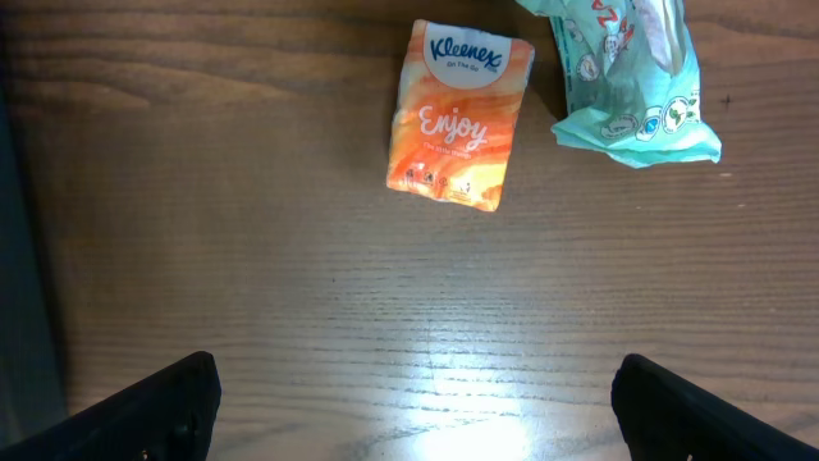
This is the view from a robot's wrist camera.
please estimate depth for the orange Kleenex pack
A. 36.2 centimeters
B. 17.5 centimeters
B
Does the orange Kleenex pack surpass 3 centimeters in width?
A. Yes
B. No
A
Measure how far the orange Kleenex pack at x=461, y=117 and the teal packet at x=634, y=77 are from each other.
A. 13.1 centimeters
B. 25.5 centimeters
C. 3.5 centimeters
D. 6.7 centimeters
D
